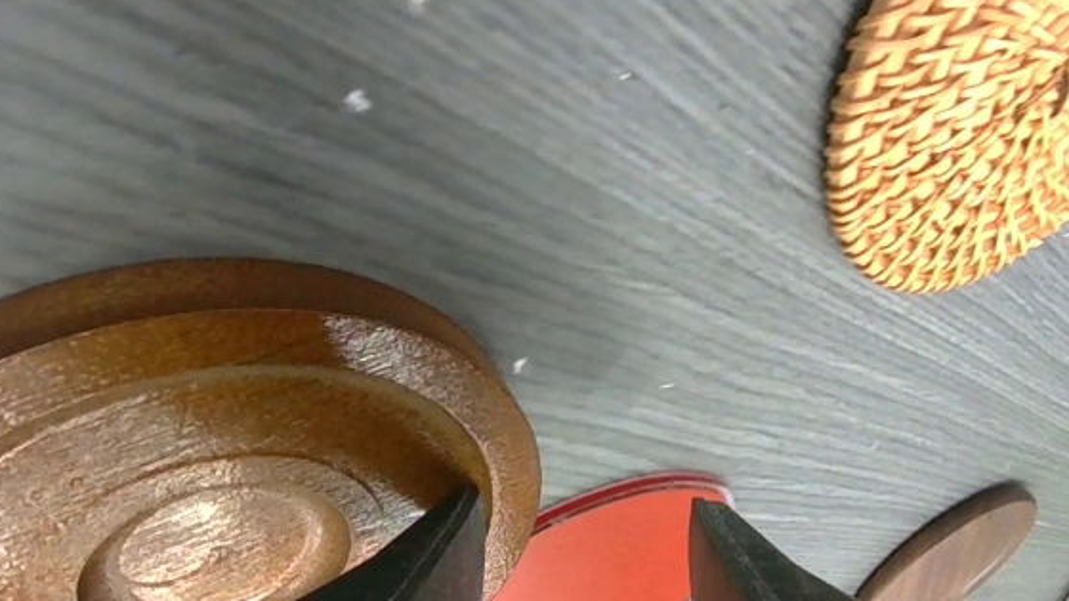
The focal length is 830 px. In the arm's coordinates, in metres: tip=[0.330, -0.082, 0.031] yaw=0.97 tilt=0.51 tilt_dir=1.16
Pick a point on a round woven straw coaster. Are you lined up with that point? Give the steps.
Round woven straw coaster: pixel (1033, 48)
Spot straight below the gripper: (537, 442)
Error right in the picture ≈ 0.092 m
Error up in the picture ≈ 0.063 m
Picture right, in the arm's axes = (cos(yaw), sin(yaw)) = (cos(0.97), sin(0.97)) = (0.565, 0.825)
Picture up, in the arm's axes = (-sin(yaw), cos(yaw)) = (-0.825, 0.565)
Move = error right * picture right + error up * picture up = 0.092 * (0.565, 0.825) + 0.063 * (-0.825, 0.565) = (0.000, 0.111) m
New position = tip + move = (0.330, -0.082) + (0.000, 0.111) = (0.330, 0.029) m
Distance to move = sqrt(0.000^2 + 0.111^2) = 0.111 m
Lined up (within 0.02 m)? 0.111 >= 0.02, so no
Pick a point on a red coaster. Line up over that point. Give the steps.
Red coaster: pixel (594, 588)
Spot straight below the gripper: (537, 442)
Error right in the picture ≈ 0.013 m
Error up in the picture ≈ -0.059 m
Picture right, in the arm's axes = (cos(yaw), sin(yaw)) = (cos(0.97), sin(0.97)) = (0.565, 0.825)
Picture up, in the arm's axes = (-sin(yaw), cos(yaw)) = (-0.825, 0.565)
Move = error right * picture right + error up * picture up = 0.013 * (0.565, 0.825) + (-0.059) * (-0.825, 0.565) = (0.056, -0.023) m
New position = tip + move = (0.330, -0.082) + (0.056, -0.023) = (0.386, -0.105) m
Distance to move = sqrt(0.056^2 + (-0.023)^2) = 0.061 m
Already lined up (within 0.02 m)? 0.061 >= 0.02, so no
